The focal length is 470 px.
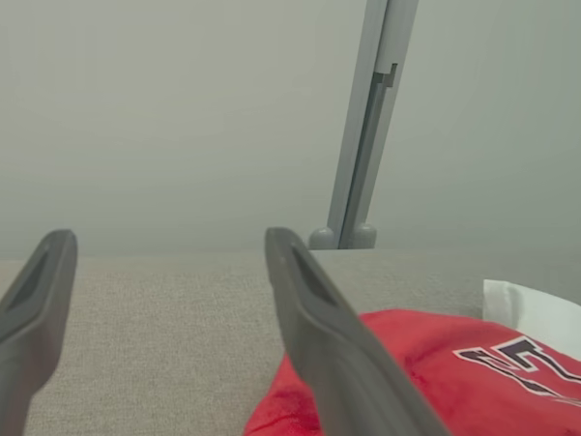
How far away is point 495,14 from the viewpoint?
2.409ft

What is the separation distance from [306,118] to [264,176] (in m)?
0.106

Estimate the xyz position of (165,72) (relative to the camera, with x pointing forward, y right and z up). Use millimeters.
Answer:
(622, -167, 198)

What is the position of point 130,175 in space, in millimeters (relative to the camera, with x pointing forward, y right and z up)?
(670, -233, 63)

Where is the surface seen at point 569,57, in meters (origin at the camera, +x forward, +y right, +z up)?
(0.800, 0.408, 0.240)

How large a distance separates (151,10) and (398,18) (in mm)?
344

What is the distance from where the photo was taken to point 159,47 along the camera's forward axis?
0.606m

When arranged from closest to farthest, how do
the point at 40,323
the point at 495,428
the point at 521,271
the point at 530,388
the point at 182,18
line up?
the point at 40,323
the point at 495,428
the point at 530,388
the point at 521,271
the point at 182,18

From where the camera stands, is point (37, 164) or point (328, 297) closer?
point (328, 297)

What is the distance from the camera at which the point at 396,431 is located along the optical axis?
2.62 inches

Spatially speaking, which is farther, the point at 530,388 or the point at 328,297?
the point at 530,388

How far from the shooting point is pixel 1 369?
0.063 meters

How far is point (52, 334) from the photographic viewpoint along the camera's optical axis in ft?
0.250

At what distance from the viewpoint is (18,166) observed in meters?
0.609

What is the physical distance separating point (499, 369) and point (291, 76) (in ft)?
1.654

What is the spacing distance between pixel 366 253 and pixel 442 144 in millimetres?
375

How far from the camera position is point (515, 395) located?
25.6 cm

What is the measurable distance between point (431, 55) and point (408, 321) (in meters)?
0.542

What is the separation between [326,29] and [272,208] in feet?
0.900

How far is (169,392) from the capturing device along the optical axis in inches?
11.39

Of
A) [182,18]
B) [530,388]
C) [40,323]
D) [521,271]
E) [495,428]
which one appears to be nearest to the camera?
[40,323]

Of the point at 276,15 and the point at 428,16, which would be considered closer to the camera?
the point at 276,15

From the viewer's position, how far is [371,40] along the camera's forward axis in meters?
0.702
